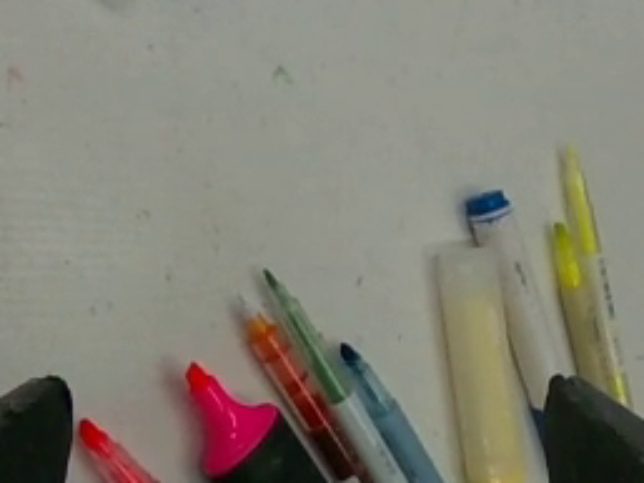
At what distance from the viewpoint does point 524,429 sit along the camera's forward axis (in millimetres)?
356

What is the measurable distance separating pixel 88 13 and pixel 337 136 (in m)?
0.088

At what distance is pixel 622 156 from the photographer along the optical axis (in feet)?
1.358

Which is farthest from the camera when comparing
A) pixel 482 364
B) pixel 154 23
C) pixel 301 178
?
pixel 482 364

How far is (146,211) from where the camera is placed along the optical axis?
0.880ft

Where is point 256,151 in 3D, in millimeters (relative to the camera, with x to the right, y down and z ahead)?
(-19, -27, 293)

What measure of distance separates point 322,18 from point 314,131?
0.038 m

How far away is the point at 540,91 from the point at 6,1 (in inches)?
8.38

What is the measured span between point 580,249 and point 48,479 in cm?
28.4

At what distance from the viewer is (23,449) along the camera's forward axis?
12.6 cm

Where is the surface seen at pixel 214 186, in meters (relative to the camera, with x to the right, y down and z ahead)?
(-0.031, -0.016, 0.282)

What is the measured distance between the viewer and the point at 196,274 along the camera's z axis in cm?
27.6

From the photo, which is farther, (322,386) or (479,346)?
(479,346)

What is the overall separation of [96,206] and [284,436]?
0.080m

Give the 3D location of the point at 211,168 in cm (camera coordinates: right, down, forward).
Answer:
(-3.1, -2.1, 28.3)

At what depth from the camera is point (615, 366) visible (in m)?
0.377

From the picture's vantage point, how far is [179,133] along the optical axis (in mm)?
277

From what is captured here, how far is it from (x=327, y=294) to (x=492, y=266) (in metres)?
0.065

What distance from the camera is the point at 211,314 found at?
0.277 metres

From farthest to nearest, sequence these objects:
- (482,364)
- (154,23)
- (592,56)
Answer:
(592,56) > (482,364) > (154,23)

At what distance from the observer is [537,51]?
1.262 ft

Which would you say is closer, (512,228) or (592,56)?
(512,228)
